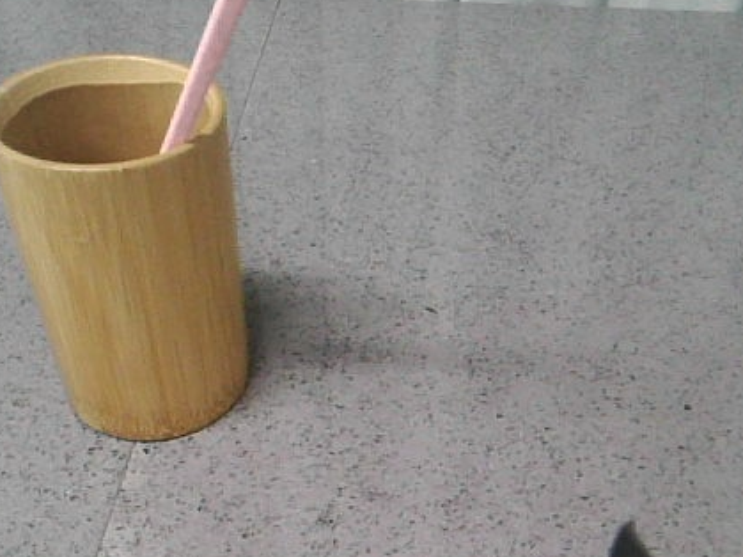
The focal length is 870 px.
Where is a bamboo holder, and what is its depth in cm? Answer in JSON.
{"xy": [121, 226], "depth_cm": 29.2}
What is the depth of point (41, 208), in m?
0.287
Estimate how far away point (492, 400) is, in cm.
39.1
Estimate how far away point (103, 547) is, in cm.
33.4
